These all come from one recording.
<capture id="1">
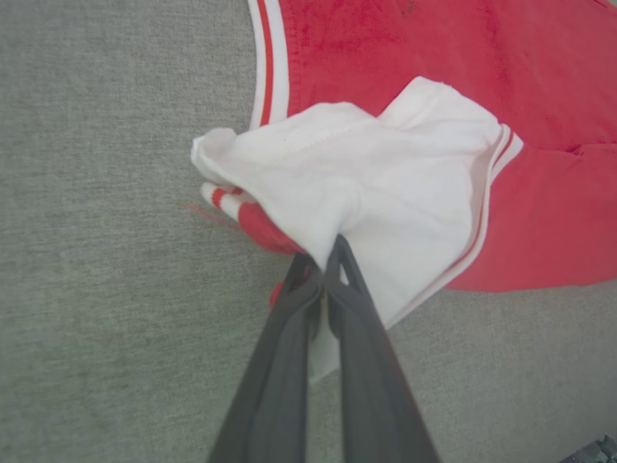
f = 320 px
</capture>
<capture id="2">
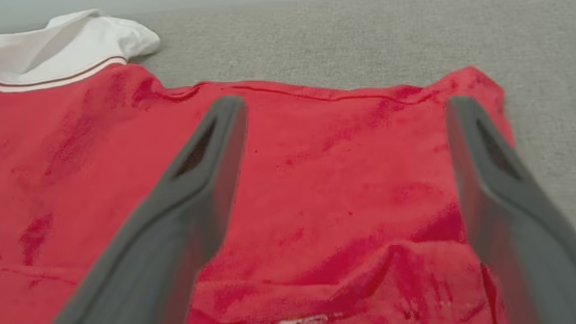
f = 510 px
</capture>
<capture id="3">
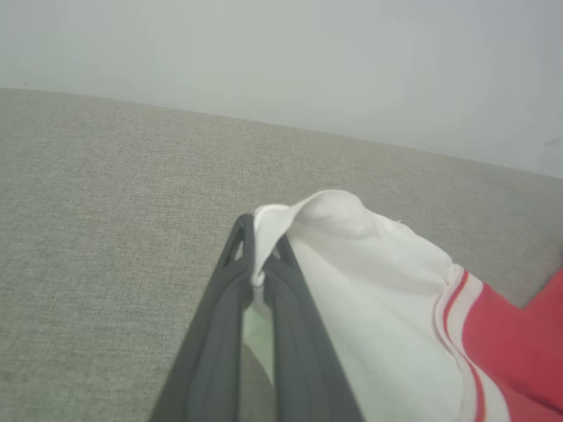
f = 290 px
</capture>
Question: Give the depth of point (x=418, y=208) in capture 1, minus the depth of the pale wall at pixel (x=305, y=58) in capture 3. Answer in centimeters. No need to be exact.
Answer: -36 cm

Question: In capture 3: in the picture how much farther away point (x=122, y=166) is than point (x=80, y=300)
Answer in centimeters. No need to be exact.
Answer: 9 cm

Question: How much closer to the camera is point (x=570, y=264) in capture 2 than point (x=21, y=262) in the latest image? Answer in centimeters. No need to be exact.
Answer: 9 cm

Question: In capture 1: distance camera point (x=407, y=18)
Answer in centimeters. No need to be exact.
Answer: 17 cm

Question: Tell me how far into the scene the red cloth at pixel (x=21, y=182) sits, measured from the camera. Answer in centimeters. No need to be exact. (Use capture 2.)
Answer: 29 cm

